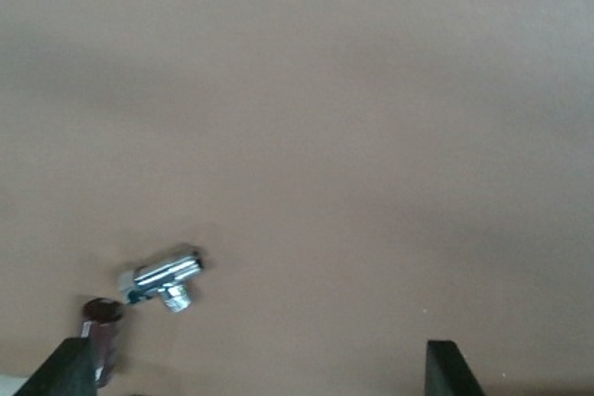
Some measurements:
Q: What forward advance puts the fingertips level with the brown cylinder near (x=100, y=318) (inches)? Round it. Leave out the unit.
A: 9
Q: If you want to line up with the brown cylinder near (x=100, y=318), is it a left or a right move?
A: left
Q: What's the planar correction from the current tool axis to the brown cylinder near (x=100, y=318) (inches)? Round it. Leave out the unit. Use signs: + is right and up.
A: [-5, -3]
